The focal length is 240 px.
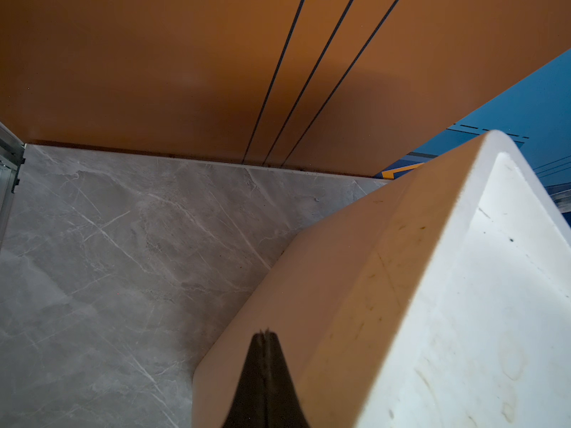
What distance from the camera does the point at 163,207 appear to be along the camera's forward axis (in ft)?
1.112

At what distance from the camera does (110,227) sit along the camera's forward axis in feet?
1.011

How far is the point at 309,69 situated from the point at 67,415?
43.9 cm

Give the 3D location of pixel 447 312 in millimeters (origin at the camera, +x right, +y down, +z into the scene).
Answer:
(98, 56, 156)

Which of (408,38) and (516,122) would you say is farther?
(516,122)

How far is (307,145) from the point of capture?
15.31 inches

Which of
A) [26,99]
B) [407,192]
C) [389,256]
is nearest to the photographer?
[389,256]

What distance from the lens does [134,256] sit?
31.0cm

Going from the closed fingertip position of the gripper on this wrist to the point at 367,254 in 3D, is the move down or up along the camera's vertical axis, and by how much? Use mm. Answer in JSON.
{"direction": "up", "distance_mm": 25}

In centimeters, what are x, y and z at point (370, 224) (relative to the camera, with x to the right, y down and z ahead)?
(6.4, 0.7, 19.0)

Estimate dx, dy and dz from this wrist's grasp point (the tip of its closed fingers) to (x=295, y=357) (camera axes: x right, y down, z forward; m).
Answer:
(0.013, 0.027, 0.042)

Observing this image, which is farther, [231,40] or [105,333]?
[105,333]

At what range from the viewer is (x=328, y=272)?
187 mm

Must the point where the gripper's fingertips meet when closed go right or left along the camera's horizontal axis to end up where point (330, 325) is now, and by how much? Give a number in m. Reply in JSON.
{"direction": "right", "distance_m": 0.031}

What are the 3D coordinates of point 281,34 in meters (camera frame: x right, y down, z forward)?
(-0.005, -0.150, 0.212)

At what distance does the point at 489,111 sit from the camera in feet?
1.162

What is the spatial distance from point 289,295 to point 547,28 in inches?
13.03

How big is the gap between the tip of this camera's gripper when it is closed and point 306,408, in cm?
3.4

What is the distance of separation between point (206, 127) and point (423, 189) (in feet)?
0.889

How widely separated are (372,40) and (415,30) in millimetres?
36

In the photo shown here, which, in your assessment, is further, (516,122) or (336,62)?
(516,122)

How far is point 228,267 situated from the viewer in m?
0.352

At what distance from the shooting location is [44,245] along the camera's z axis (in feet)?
0.912

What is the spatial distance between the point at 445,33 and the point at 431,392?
27.2 centimetres

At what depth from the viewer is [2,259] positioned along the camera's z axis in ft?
0.854

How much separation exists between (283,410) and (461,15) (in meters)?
0.301

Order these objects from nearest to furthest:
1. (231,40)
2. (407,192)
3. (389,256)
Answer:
(389,256) → (407,192) → (231,40)
